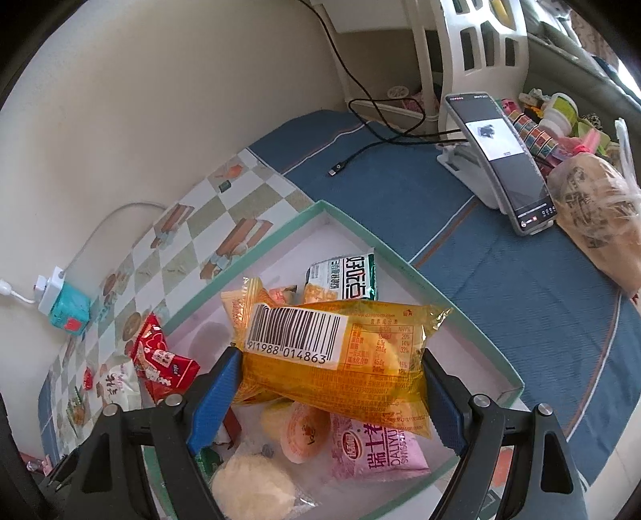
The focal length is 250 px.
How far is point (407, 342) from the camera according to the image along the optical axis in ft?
0.308

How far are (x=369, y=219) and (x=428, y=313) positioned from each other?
0.163 meters

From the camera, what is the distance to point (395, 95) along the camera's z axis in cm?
41.6

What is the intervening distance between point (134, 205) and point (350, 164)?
1.305 ft

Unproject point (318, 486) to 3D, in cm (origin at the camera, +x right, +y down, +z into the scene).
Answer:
(-0.4, 15.0, 13.5)

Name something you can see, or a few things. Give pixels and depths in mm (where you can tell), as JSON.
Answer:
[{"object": "plastic bag", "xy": [601, 216]}, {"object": "green-and-white packet", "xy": [345, 276], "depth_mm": 182}, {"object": "pink packet", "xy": [373, 448], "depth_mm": 114}, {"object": "tray", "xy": [385, 248], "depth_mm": 187}, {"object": "stand", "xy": [472, 175], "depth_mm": 230}, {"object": "barcode label", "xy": [297, 335], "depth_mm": 101}]

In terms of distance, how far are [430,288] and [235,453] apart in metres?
0.204

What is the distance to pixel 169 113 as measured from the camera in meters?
0.285

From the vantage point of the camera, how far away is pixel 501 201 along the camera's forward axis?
7.17 inches

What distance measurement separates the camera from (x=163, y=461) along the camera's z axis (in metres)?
0.042

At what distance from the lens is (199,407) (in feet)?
0.218

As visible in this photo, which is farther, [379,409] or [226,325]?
[226,325]

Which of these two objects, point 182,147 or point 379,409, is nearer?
point 379,409

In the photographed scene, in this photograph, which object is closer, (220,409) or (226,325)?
(220,409)

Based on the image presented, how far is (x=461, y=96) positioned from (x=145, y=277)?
488 millimetres

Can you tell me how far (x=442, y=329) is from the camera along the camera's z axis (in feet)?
0.556

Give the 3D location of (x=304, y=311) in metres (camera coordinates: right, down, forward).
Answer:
(-0.009, 0.013, 0.108)

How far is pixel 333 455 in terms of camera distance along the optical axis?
0.120 metres
